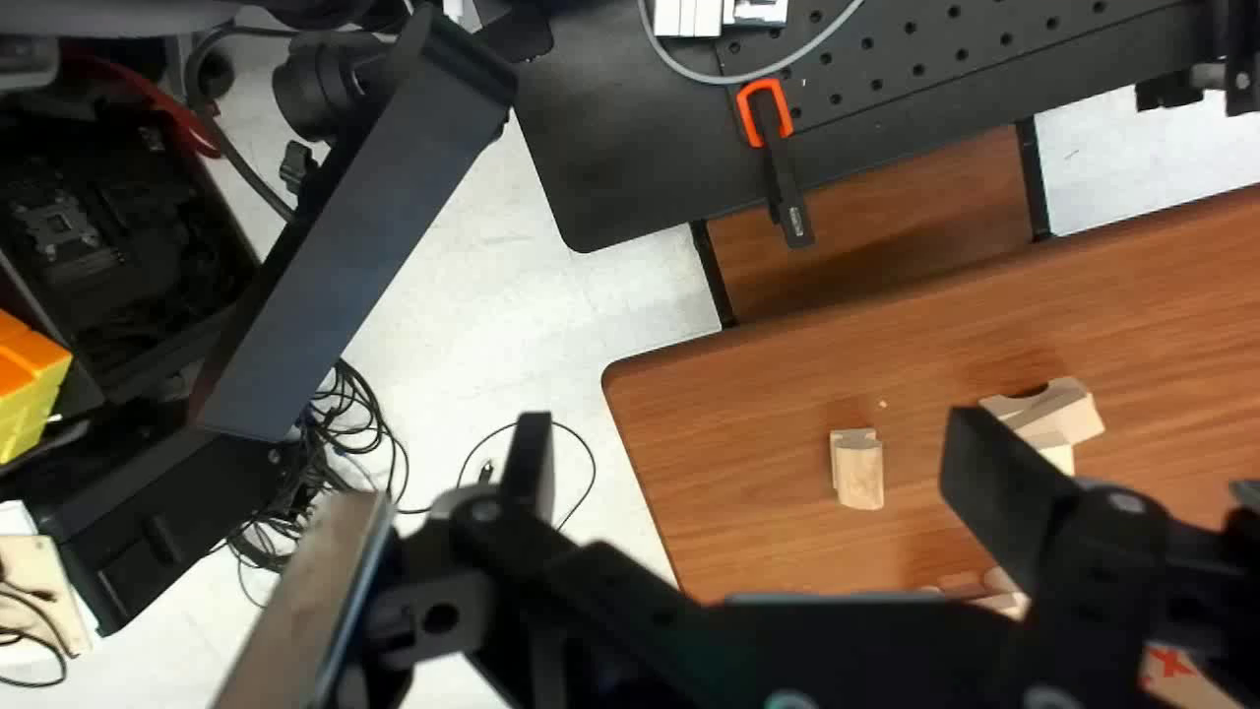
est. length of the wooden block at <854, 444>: 5.7 centimetres
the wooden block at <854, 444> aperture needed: 3.5 centimetres
